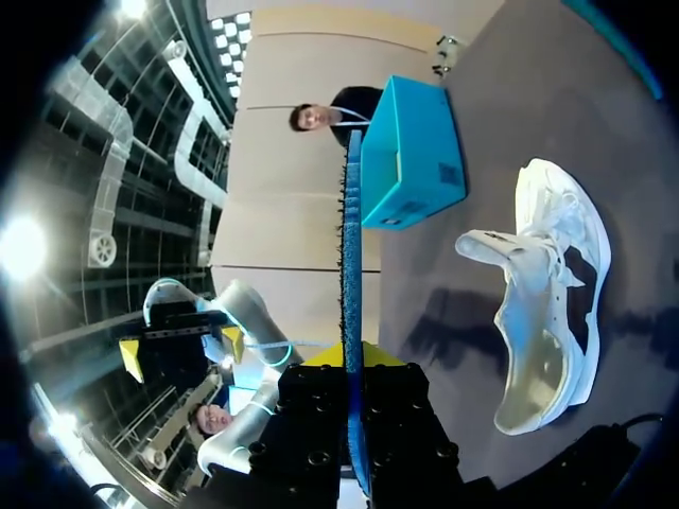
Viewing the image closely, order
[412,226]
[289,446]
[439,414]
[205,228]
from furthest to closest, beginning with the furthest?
1. [205,228]
2. [412,226]
3. [439,414]
4. [289,446]

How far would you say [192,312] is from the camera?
0.218 m

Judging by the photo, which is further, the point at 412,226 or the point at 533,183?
the point at 412,226

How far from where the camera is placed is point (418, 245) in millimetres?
596

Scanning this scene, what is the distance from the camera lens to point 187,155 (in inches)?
157.92

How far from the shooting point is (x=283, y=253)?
1.637m

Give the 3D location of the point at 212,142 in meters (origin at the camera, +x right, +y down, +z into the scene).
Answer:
(-4.069, -3.392, 4.799)

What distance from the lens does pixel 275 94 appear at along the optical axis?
146.1 centimetres

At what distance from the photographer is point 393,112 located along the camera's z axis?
1.682 feet

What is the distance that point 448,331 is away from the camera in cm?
43.0

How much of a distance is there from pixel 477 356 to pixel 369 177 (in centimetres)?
63.1

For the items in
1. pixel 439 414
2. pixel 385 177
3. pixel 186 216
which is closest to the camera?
pixel 439 414

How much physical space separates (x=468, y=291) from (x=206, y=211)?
23.042ft

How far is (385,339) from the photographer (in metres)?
0.838

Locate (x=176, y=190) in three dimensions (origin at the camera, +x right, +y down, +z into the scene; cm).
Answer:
(-461.0, -182.6, 421.6)

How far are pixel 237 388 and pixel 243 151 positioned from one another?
2090 mm

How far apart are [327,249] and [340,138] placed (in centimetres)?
83.4

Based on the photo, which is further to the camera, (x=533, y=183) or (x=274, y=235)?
(x=274, y=235)

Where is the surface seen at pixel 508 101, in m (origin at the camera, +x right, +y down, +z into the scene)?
(0.248, -0.257, 0.224)

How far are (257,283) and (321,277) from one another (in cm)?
51.4

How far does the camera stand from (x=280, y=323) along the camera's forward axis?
1.794 metres

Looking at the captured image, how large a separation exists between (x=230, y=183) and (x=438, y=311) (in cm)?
190.3
